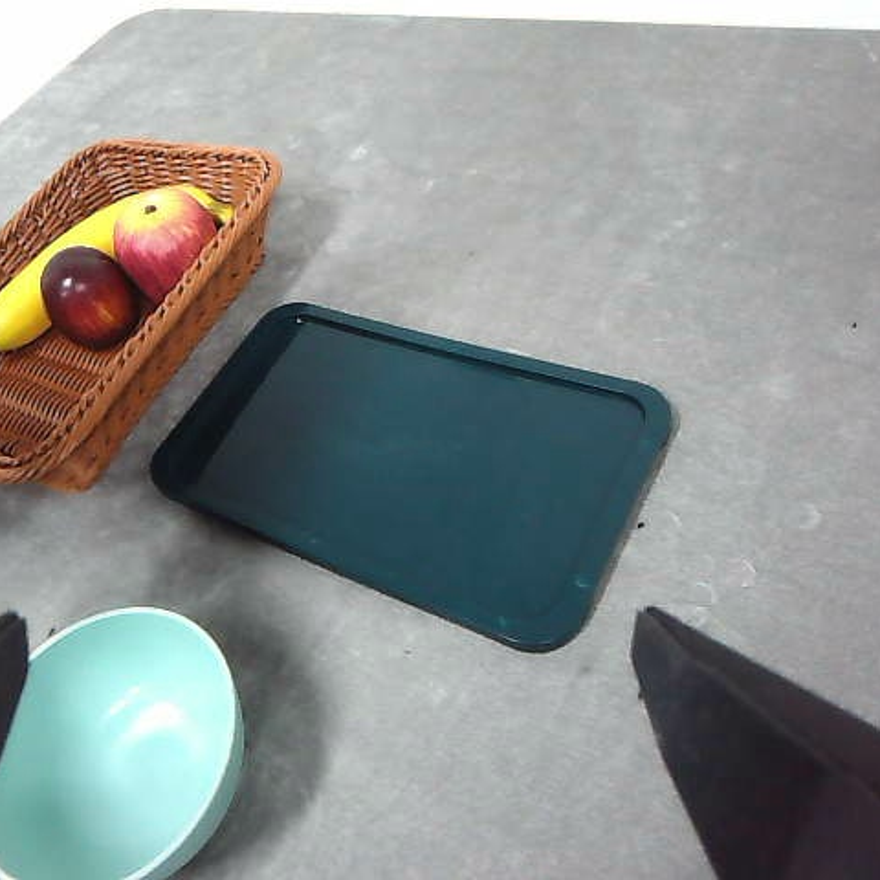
Compared with panning right, does panning the camera left carry more or less chance of the round teal ceramic bowl at (x=114, y=783) blocking the middle of the view?
more

To slip past the round teal ceramic bowl at (x=114, y=783) without contact, should the gripper travel along the right or left part of the frame?
right

